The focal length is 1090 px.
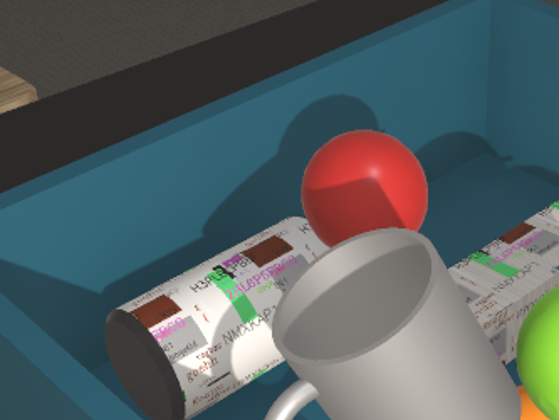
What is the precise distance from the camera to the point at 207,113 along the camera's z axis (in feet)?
1.927

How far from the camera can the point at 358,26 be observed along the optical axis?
3.123ft

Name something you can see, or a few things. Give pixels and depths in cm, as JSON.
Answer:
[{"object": "mug", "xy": [397, 388], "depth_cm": 41.5}, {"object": "can", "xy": [208, 325], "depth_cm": 53.3}]

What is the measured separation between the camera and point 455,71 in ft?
2.301

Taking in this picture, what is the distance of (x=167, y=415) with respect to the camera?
0.539 meters

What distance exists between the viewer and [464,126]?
731mm

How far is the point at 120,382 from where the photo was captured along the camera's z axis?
1.938 feet

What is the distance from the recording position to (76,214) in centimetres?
55.2

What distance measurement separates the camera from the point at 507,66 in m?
0.708
